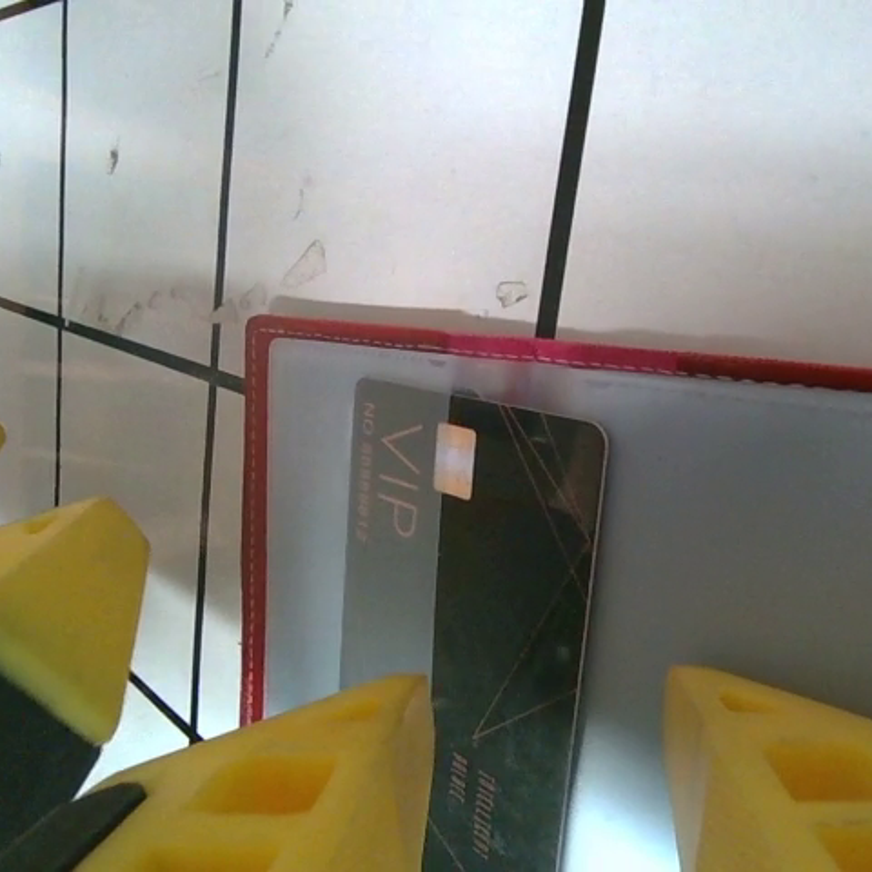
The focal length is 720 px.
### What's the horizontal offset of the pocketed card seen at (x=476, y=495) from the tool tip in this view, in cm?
1.1cm to the left

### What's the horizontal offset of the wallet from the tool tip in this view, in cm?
3.7cm to the right

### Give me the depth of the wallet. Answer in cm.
approx. 8.2cm

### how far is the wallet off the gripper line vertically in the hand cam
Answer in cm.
2.5cm up

